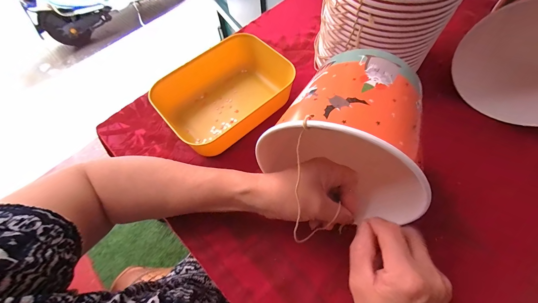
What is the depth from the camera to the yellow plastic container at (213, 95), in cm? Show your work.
Edge pixels: (172, 130), (276, 50)
True size across the view: about 20.3 cm
Apparent size = sqrt((276 - 172)^2 + (130 - 50)^2) = 131 px
Focal length: about 240 px
Depth = focal length * true size / apparent size = 240 * 20.3 / 131 = 37.2 cm
